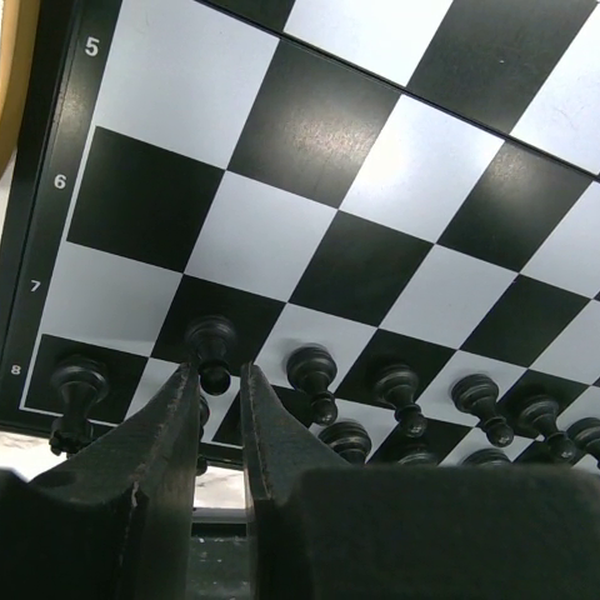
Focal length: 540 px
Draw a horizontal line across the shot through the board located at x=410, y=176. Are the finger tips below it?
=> Yes.
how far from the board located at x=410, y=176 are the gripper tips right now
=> It measures 2.8 inches.
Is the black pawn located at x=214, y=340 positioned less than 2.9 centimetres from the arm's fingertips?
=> Yes
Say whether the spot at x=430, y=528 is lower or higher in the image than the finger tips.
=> In the image, the spot at x=430, y=528 appears lower than the finger tips.
